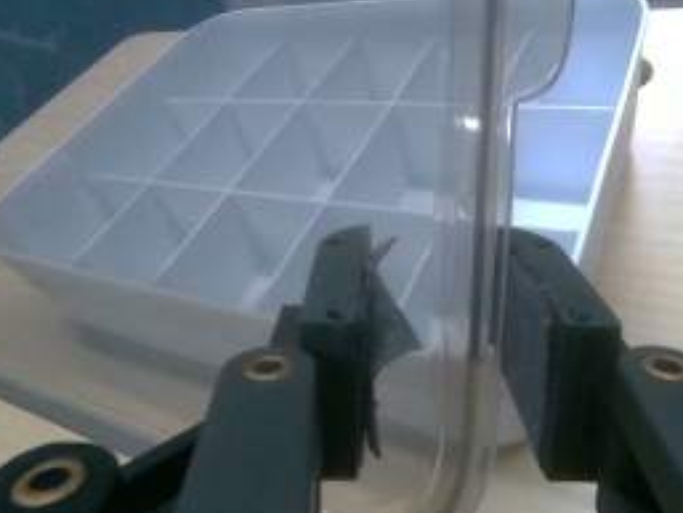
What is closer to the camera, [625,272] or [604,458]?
[604,458]

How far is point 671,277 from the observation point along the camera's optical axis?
258mm

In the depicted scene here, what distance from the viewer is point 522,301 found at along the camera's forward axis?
8.8 centimetres

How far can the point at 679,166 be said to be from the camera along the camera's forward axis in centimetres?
29.8

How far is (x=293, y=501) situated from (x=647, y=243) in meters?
0.272

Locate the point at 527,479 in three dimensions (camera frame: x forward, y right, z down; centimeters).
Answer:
(22.4, 7.3, 8.7)

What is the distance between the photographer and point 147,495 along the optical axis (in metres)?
0.066

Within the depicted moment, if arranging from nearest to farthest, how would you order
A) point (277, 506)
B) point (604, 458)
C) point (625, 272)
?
point (277, 506), point (604, 458), point (625, 272)

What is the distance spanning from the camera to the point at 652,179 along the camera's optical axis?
298mm

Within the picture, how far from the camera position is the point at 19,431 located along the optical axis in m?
0.325

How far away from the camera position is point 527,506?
0.218 m

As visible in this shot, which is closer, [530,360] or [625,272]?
[530,360]

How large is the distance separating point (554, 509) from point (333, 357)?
0.585ft

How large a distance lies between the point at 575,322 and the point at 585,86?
0.284 m

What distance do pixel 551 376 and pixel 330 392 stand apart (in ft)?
0.096

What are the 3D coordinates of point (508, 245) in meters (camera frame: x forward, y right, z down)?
(0.097, 0.029, -0.002)

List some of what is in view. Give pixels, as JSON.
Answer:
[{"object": "tray", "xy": [599, 182]}, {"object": "lid", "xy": [474, 115]}]

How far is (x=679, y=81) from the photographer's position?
0.340 m
